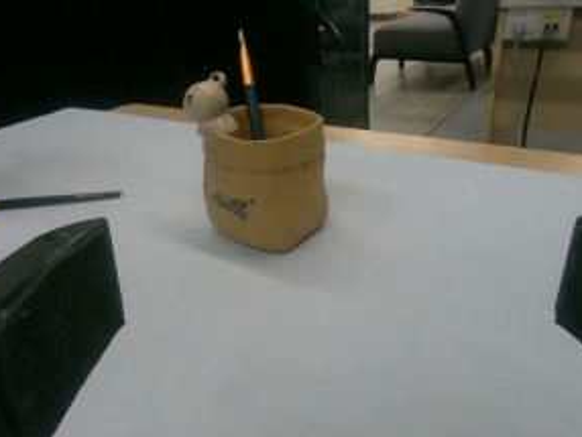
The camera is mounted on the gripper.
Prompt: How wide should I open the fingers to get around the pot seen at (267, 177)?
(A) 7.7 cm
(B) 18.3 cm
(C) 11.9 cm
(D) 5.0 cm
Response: (A) 7.7 cm

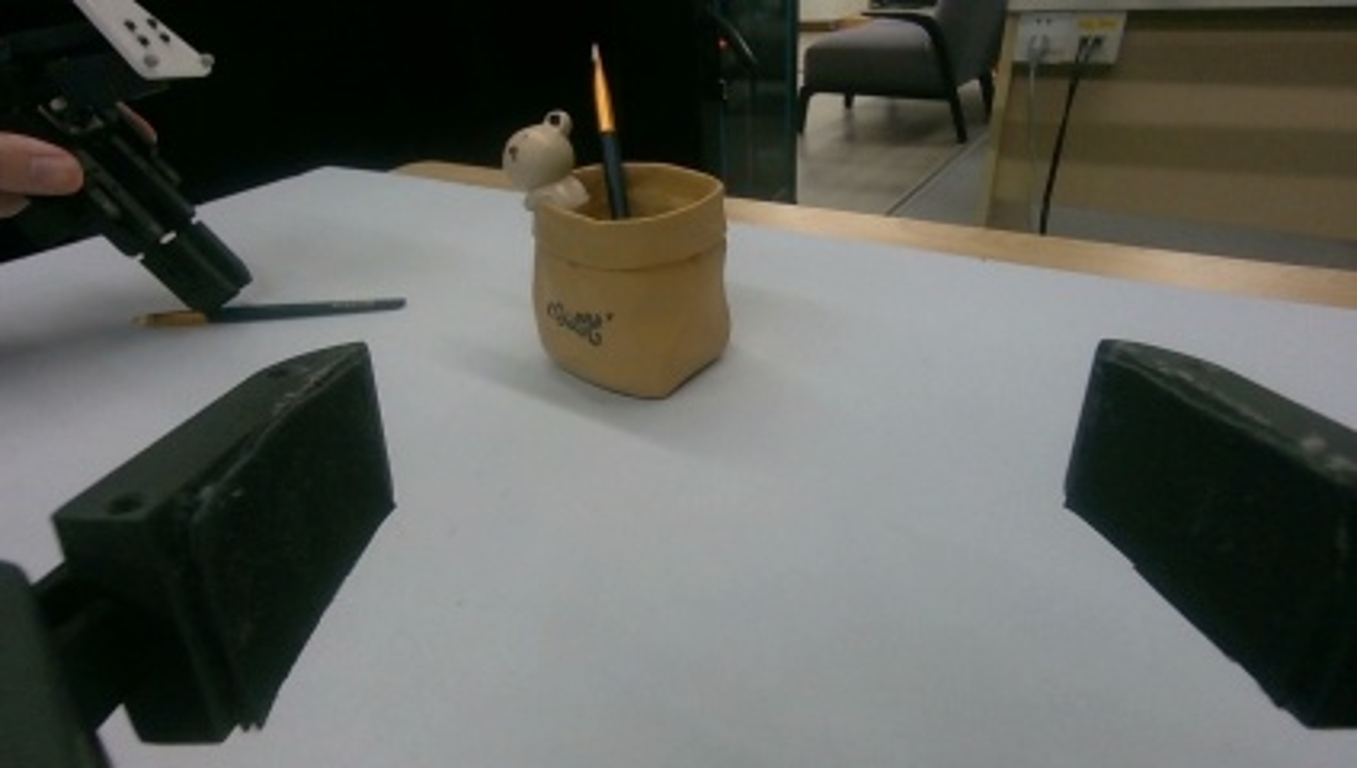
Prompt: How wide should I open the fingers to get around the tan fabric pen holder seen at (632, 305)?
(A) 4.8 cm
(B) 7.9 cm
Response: (B) 7.9 cm

